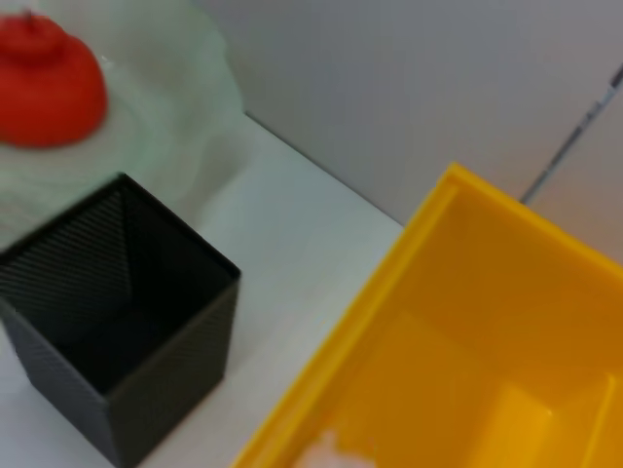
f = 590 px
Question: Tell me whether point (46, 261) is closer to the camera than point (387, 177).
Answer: Yes

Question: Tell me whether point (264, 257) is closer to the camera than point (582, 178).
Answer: No

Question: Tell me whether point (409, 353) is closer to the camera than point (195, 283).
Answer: No

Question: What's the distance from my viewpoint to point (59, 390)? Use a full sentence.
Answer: From the lens, point (59, 390) is about 25.0 centimeters away.

